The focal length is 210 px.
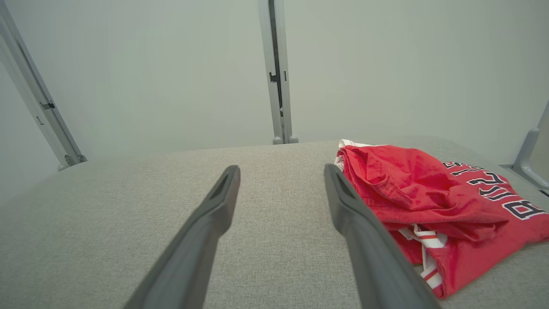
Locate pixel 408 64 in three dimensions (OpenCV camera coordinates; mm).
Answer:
(477, -326, 742)

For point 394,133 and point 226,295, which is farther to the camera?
point 394,133

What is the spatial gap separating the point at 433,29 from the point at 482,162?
53.8cm

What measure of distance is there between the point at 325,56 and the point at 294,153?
47.1cm

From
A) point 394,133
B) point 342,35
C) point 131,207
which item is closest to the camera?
point 131,207

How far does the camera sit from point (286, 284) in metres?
0.23

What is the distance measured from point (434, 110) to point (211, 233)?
1.00m

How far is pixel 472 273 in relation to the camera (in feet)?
0.65

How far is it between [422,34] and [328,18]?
0.32 meters

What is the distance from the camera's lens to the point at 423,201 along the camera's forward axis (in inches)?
8.78

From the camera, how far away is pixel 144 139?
96.9 cm

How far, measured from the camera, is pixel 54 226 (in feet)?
1.10

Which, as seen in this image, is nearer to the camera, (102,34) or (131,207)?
(131,207)

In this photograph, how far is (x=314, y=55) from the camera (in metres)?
0.76

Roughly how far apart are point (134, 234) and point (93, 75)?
2.924 ft

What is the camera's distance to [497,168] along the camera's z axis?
38.3cm

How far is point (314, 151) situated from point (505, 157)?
3.212 ft

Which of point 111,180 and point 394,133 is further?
point 394,133

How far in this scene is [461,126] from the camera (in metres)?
0.83

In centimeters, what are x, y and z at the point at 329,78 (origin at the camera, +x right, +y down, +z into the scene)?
(20.5, -28.8, 79.0)

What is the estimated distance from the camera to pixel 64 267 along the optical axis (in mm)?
267

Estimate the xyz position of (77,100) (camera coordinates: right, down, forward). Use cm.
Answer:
(-87.5, -24.4, 89.8)

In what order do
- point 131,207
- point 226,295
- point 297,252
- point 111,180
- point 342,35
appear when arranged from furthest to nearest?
point 342,35, point 111,180, point 131,207, point 297,252, point 226,295
